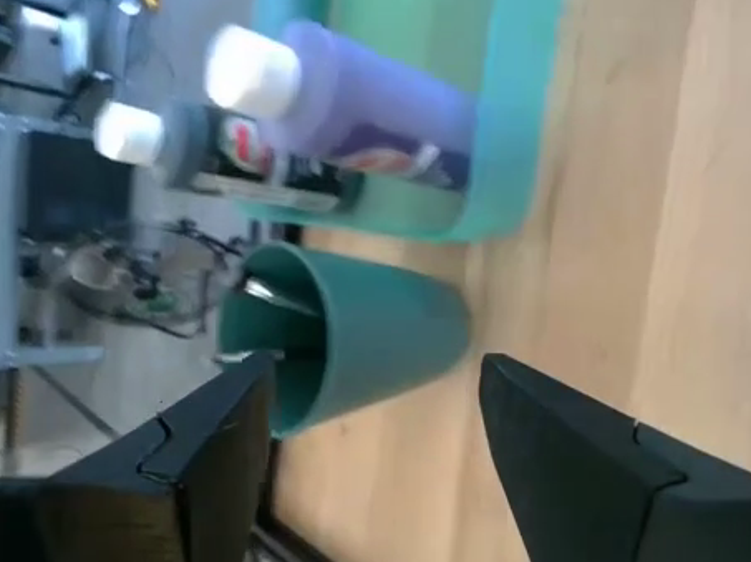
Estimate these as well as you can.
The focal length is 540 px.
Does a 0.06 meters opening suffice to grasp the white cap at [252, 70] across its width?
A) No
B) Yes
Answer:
B
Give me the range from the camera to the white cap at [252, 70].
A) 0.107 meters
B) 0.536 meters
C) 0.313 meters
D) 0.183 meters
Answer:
D
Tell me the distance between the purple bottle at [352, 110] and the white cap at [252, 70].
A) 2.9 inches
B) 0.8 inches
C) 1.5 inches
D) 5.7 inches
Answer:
C
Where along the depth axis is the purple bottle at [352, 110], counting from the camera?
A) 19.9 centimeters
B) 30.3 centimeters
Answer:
A
